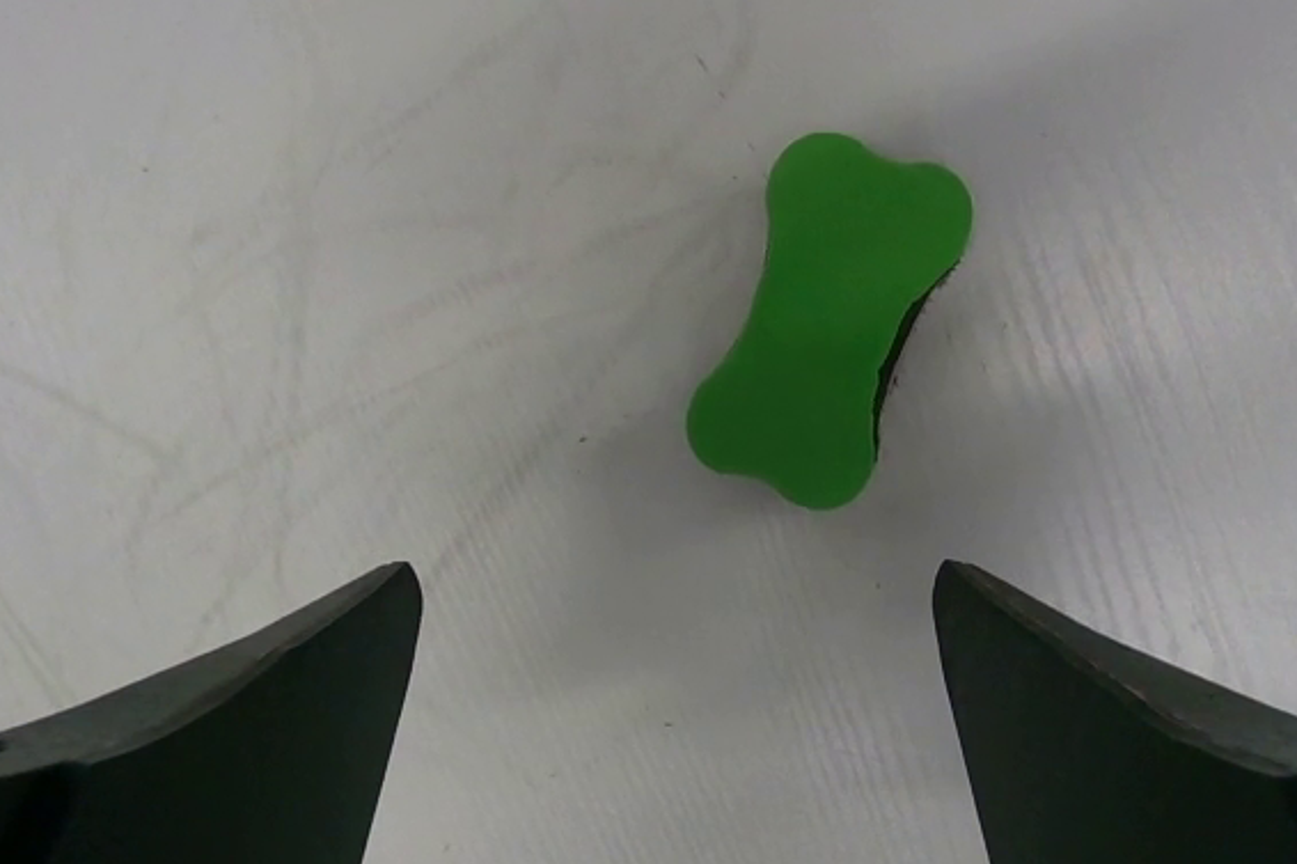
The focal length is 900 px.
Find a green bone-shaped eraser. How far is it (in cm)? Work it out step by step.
Pixel: (832, 317)
Edges: (772, 486), (885, 159)
Span in pixels = sqrt((885 - 772)^2 + (486 - 159)^2) = 346 px
Physical span ≈ 6.8 cm
Distance = focal length * physical span / span in pixels = 900 * 6.8 / 346 = 17.7 cm
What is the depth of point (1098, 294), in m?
0.18
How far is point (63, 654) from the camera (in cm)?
27.0
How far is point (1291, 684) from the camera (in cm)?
18.5
